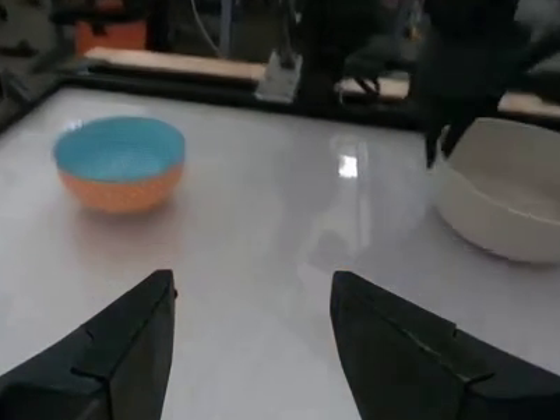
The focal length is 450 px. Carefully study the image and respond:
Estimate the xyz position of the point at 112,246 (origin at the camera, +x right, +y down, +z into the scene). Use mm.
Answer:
(-153, 33, 396)

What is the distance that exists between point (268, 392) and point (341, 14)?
42.4 centimetres

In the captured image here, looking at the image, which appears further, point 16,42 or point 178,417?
point 16,42

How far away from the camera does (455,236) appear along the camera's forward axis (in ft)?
1.51

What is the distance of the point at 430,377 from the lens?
6.9cm

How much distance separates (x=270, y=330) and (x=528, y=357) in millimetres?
188

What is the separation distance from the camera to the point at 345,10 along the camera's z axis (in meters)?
0.53

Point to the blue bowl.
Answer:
(122,163)

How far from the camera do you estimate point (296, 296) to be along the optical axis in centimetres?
37.3

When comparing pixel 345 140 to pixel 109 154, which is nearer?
pixel 109 154

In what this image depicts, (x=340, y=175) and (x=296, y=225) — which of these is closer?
(x=296, y=225)

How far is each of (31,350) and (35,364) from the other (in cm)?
29.0

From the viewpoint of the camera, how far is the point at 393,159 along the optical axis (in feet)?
1.90

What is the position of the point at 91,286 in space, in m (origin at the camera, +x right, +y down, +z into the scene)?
(-0.155, 0.063, 0.354)

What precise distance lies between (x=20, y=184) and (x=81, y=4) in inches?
106.94

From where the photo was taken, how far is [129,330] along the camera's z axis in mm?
71

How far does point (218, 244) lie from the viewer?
0.41m

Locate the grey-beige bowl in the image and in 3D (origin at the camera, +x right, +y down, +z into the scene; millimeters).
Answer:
[546, 191], at (272, -18, 503)

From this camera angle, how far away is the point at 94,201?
39.0 centimetres
